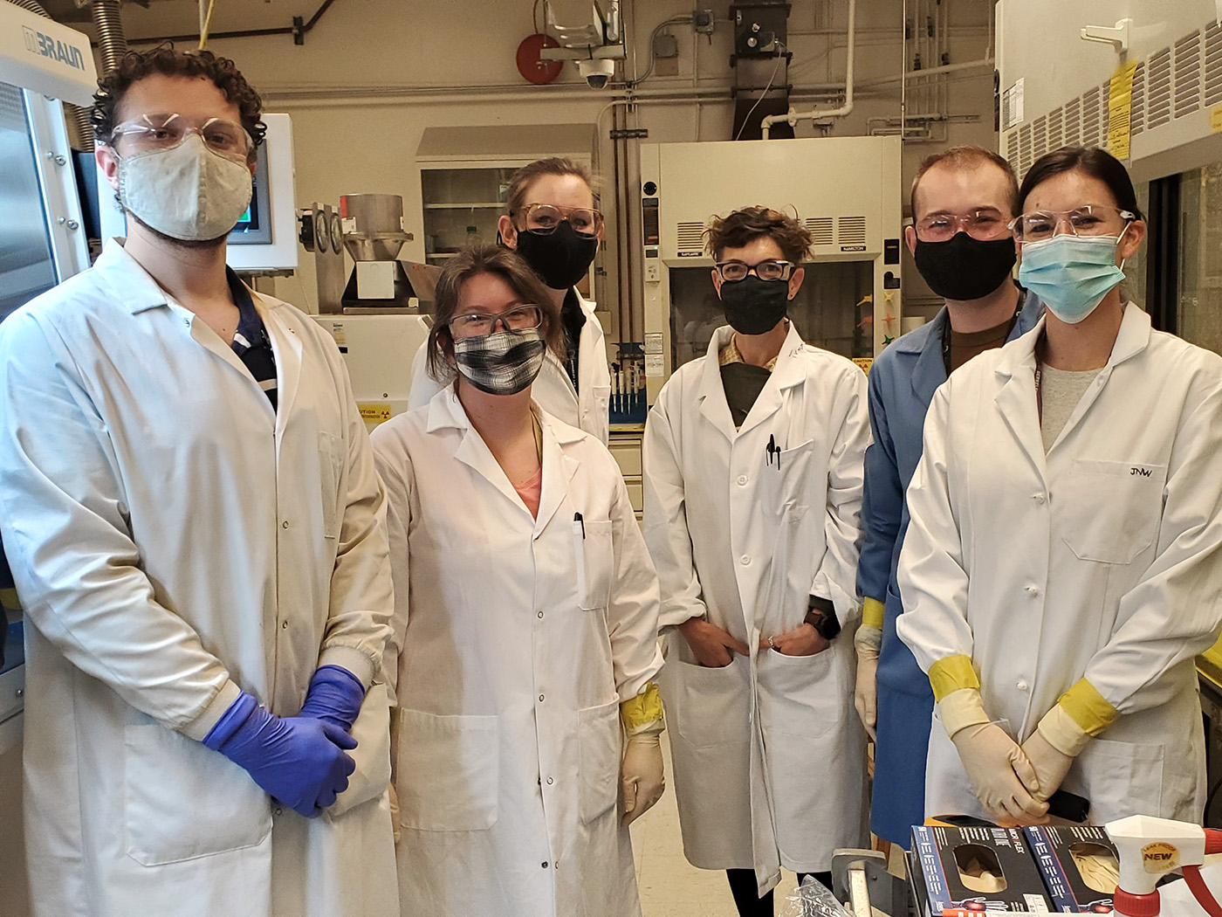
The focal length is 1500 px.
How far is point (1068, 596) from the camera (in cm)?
183.3
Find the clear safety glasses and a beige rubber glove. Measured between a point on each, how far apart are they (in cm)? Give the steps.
Clear safety glasses: at (179, 131), depth ≈ 173.9 cm
Beige rubber glove: at (992, 761), depth ≈ 181.4 cm
Offset in the image plane ≈ 121.6 cm
Depth offset = 181.4 - 173.9 = 7.5 cm
Distance = √(offset in the image plane² + depth offset²) = √(121.6² + 7.5²) = 121.8 cm
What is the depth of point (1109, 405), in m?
1.834
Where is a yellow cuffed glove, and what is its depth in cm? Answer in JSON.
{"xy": [641, 754], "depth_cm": 207.9}
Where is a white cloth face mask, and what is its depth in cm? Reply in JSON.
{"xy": [185, 189], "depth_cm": 171.9}
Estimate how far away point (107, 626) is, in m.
1.610
